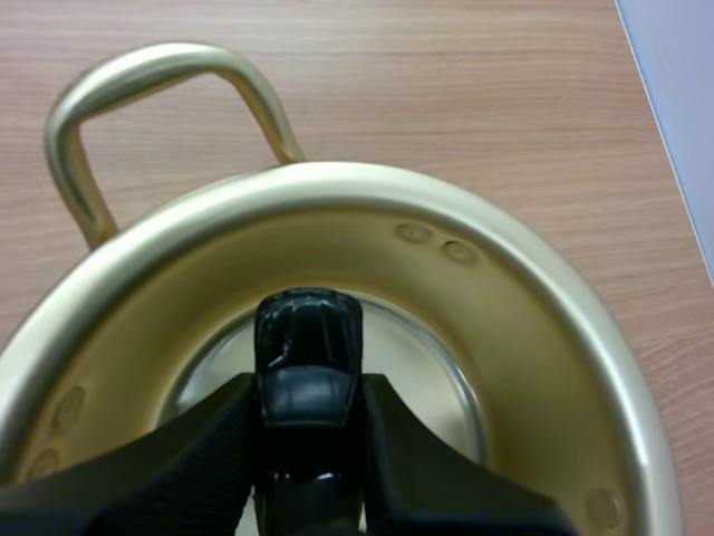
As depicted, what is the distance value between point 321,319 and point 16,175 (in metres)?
0.14

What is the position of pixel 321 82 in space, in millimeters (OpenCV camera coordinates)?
(-18, -88, 200)

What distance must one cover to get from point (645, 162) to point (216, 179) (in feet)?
0.70

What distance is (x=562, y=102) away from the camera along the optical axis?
224 mm

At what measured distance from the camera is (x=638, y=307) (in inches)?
7.98

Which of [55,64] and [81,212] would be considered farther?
[55,64]

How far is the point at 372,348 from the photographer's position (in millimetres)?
172

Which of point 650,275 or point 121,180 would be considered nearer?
point 121,180

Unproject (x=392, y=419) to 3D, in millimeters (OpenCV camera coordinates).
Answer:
(6, 29, 85)

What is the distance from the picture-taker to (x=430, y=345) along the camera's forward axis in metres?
0.18

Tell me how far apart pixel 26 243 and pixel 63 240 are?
1.2 centimetres

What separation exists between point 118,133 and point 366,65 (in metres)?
0.12

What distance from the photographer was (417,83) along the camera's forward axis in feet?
0.69

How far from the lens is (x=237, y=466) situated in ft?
0.31

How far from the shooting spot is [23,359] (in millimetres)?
88

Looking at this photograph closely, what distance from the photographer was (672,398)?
19.5 cm

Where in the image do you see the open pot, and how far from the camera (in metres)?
(469, 218), 0.115 metres

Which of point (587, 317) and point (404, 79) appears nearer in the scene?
point (587, 317)
